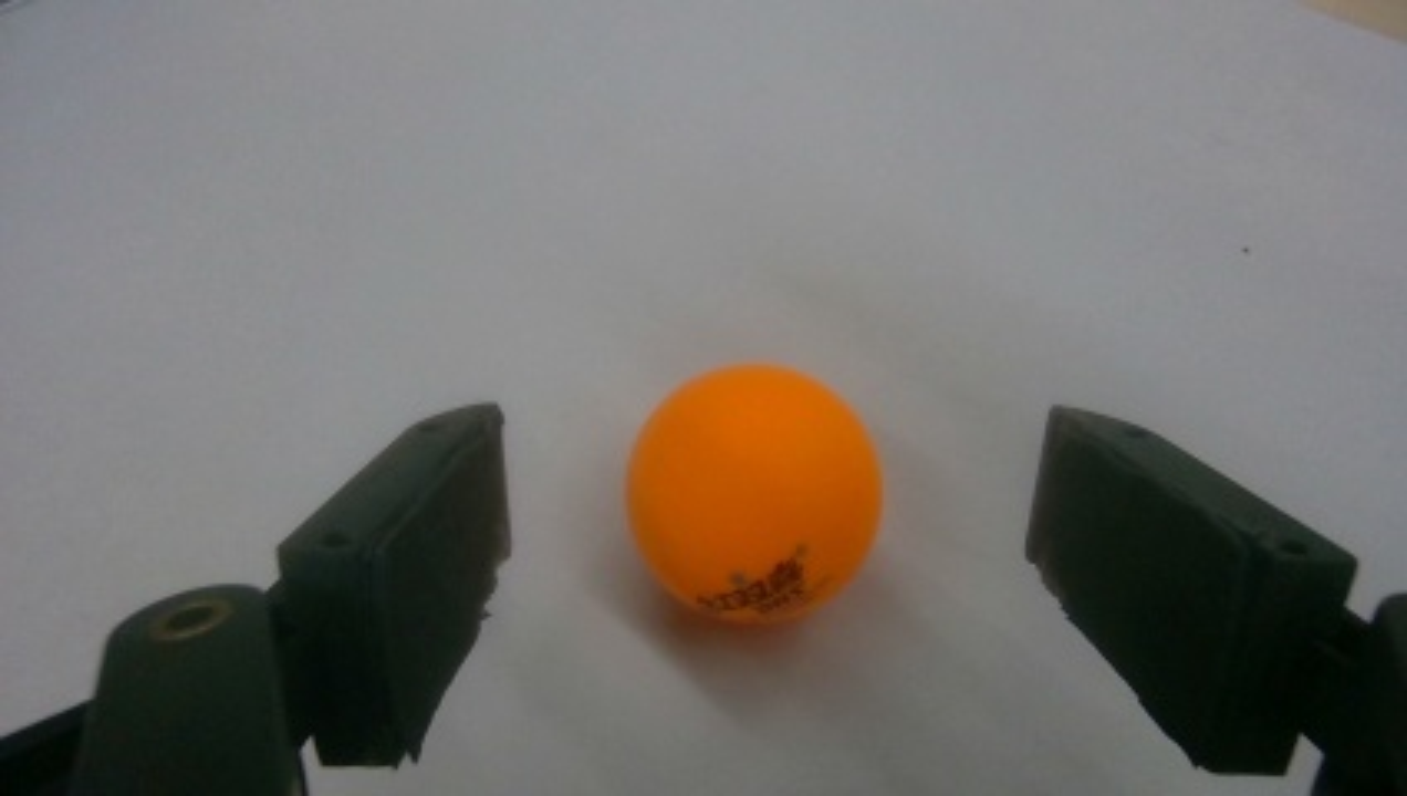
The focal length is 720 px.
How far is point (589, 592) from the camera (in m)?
0.130
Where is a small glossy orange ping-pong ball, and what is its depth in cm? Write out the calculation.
Position in the image: (754, 495)
Edges: (754, 366), (754, 625)
Apparent size = 625 − 366 = 259 px
Actual size ≈ 3.8 cm
Depth = focal length × actual size / apparent size = 720 × 3.8 / 259 = 10.6 cm
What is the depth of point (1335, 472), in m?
0.143
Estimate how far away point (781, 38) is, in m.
0.211
